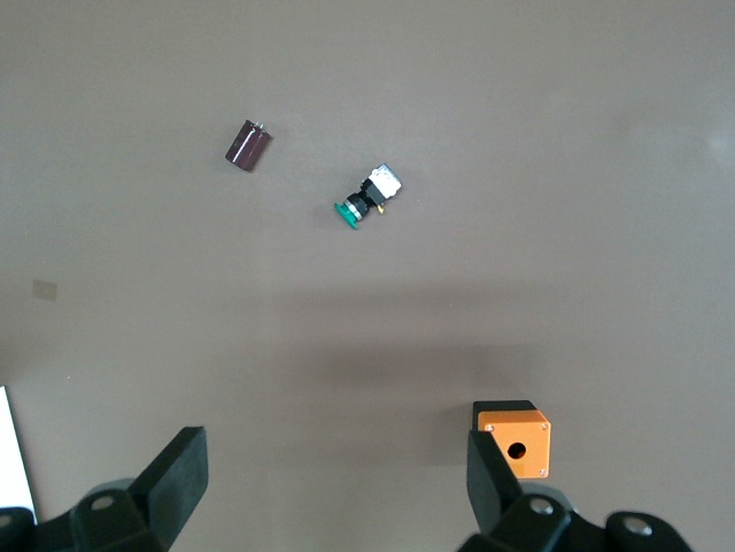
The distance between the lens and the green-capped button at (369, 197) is 51.4 centimetres.
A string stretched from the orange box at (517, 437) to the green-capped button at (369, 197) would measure 33.1 centimetres.
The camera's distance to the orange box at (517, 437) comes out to 52.2 centimetres.
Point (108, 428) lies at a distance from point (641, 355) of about 70.3 centimetres.
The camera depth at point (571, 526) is 10.1 centimetres.
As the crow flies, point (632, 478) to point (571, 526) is 62.1 centimetres.
